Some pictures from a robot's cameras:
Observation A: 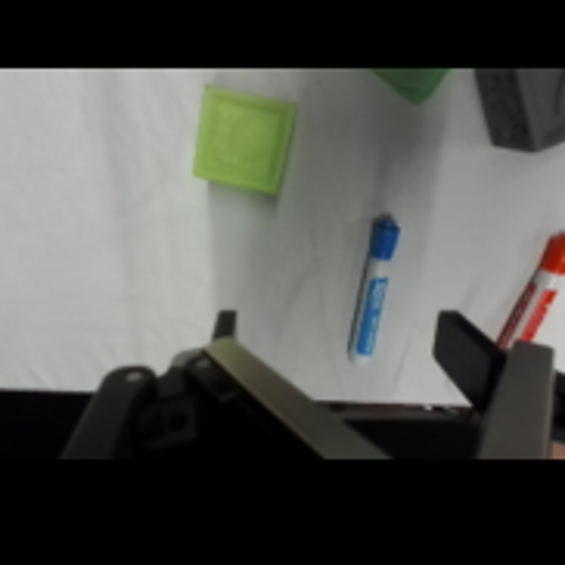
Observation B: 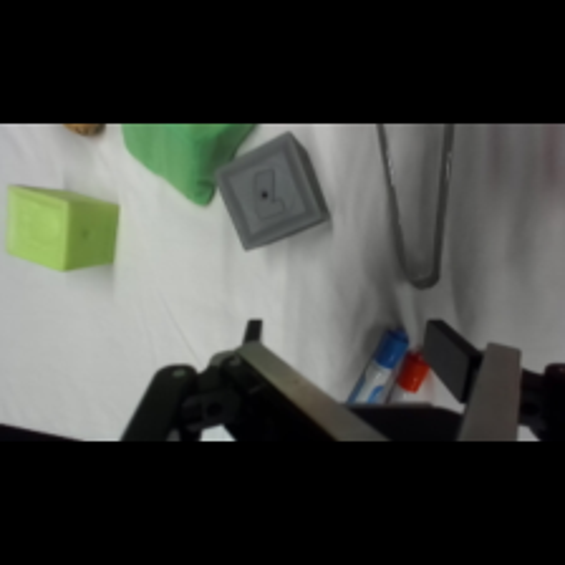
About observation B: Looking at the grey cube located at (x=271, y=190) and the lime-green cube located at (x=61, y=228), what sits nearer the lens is the grey cube.
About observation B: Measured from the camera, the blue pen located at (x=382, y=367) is 0.229 m away.
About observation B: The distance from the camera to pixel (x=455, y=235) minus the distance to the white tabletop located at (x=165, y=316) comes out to -0.071 m.
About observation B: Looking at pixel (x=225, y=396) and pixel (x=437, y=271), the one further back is pixel (x=437, y=271).
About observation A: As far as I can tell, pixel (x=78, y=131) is 0.271 m from the camera.
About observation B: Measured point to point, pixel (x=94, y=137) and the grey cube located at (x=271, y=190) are 0.186 m apart.
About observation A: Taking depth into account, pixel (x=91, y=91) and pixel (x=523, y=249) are 0.344 m apart.
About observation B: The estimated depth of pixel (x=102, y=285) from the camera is 0.294 m.
